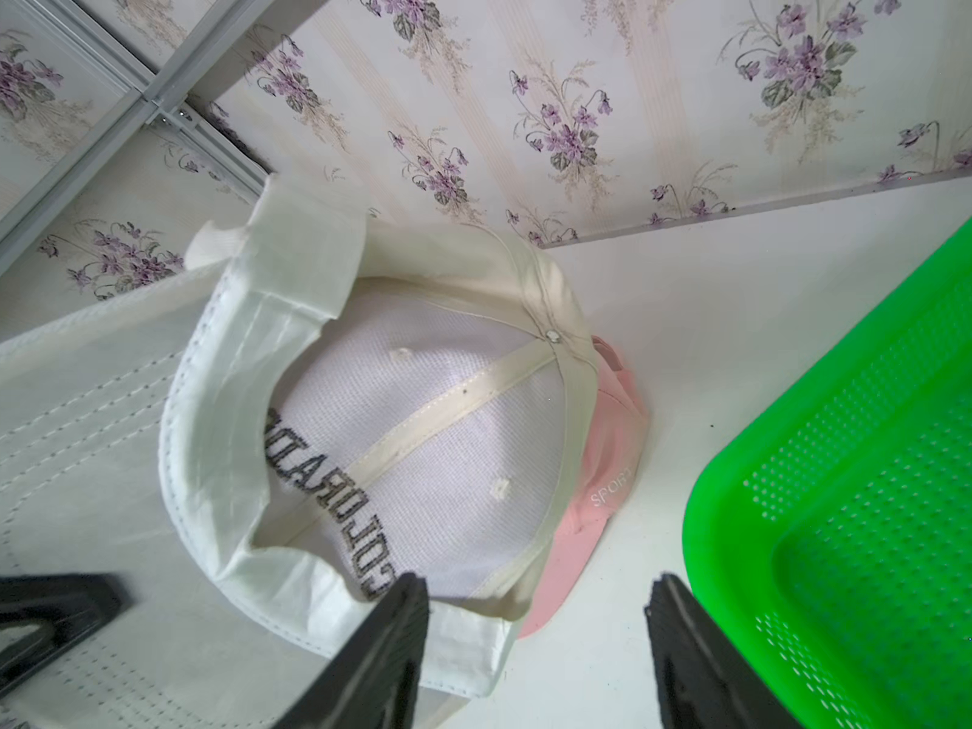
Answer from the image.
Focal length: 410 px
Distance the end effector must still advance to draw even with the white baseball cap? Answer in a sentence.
Along where the gripper points, the separation between its tips and the white baseball cap is 58 mm.
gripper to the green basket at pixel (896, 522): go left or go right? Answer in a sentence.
Aligning the TCP with the green basket requires a shift to the right.
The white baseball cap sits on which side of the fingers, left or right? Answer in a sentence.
Relative to the end effector, the white baseball cap falls on the left.
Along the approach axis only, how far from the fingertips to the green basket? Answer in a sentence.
The approach depth from the fingertips to the green basket is about 138 mm.
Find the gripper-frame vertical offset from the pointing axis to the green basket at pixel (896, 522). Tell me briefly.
Shift 122 mm down.
